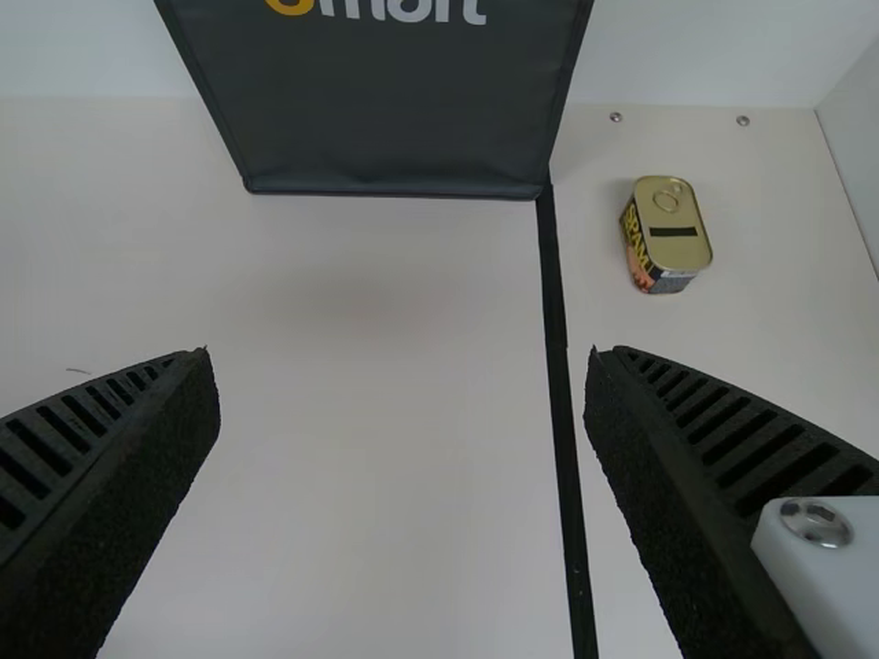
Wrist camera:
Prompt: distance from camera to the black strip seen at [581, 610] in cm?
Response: 38.2cm

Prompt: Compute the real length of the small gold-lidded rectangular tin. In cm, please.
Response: 10.7cm

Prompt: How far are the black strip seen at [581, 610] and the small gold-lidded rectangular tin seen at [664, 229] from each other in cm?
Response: 31.3cm

